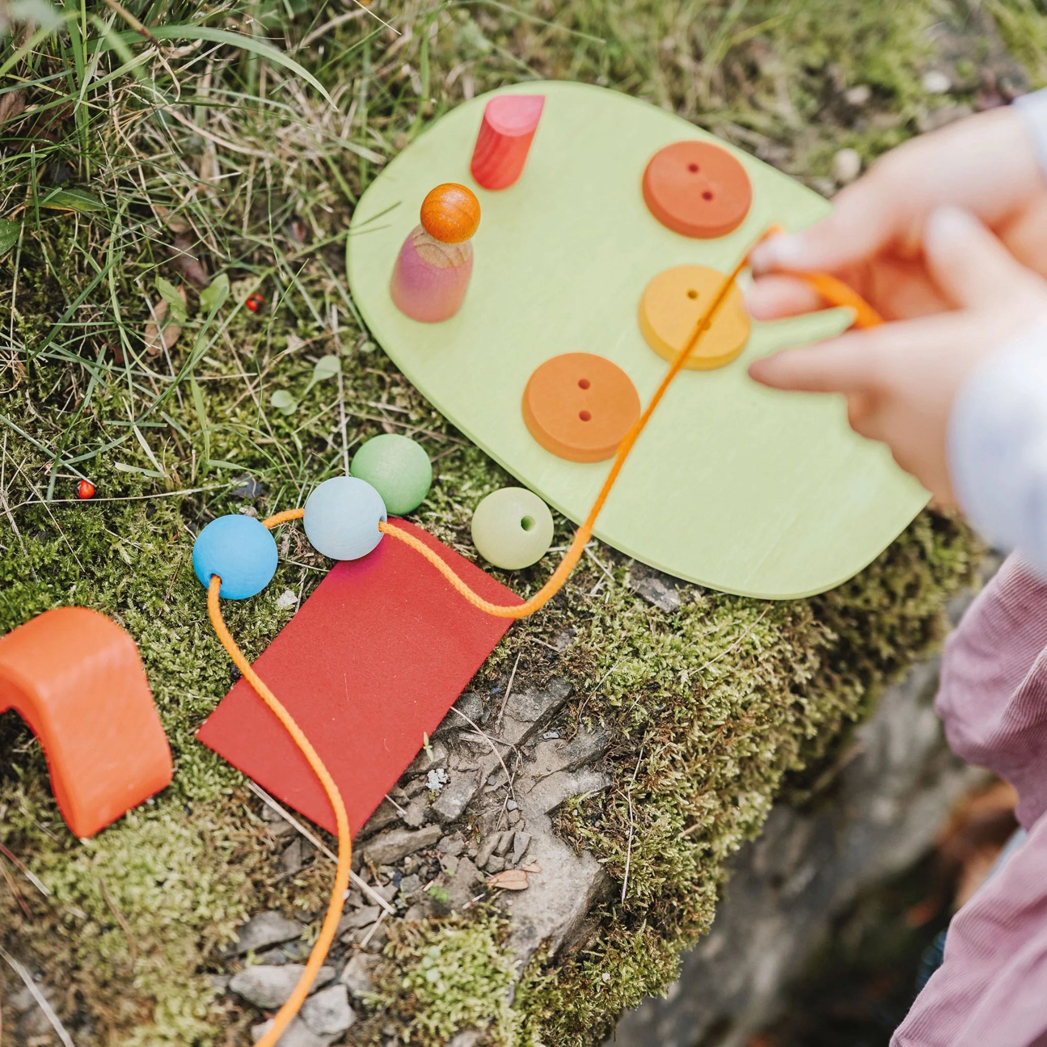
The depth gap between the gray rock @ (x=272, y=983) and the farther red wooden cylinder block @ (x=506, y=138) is 11 cm.
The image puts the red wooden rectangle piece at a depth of 50 cm.
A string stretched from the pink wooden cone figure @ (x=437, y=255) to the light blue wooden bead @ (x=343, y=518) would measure 11 cm.
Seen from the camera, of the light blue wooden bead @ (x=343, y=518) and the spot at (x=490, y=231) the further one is the spot at (x=490, y=231).
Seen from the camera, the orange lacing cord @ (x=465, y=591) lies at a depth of 50 cm.
